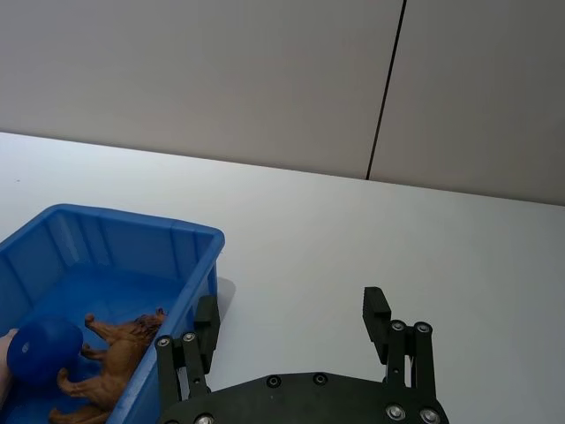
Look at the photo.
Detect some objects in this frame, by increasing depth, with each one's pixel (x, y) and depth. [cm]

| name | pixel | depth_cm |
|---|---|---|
| blue ball | [45, 345] | 24.5 |
| brown lion figurine | [128, 343] | 25.6 |
| blue plastic bin | [70, 261] | 35.5 |

